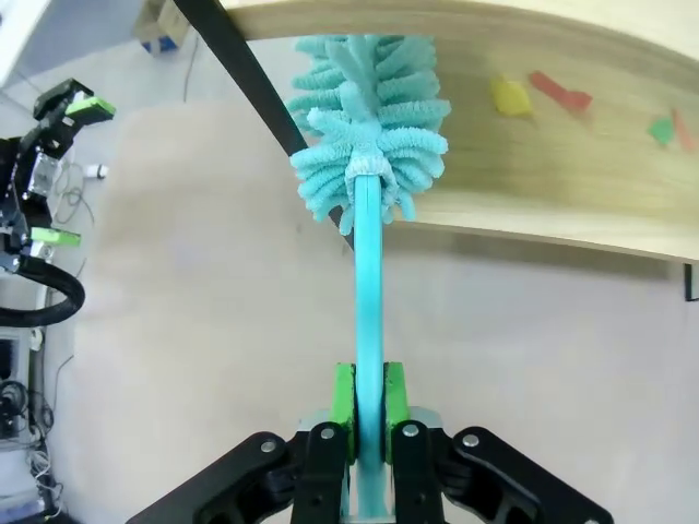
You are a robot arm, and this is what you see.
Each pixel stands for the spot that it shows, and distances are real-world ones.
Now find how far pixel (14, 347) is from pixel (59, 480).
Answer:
roughly 70.7 cm
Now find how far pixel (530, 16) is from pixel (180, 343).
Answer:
roughly 46.2 cm
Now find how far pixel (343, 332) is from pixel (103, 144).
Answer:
roughly 181.1 cm
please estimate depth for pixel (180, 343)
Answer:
roughly 43.7 cm
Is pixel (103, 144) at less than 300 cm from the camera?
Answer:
yes
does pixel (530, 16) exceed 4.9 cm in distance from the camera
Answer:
yes
